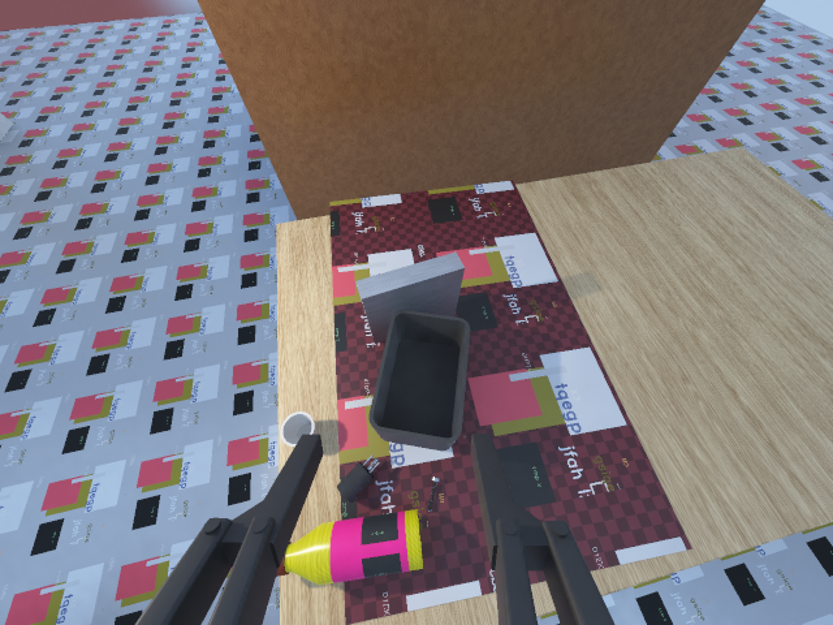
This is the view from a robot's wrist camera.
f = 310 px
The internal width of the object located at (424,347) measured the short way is 4.0 inches.
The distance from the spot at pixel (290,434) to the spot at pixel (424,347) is 9.2 inches.
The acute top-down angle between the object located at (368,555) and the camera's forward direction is 83°.
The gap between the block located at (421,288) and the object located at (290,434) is 5.7 inches.
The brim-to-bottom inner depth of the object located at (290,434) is 1.5 inches.
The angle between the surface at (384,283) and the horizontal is 1°.
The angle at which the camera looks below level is 60°.
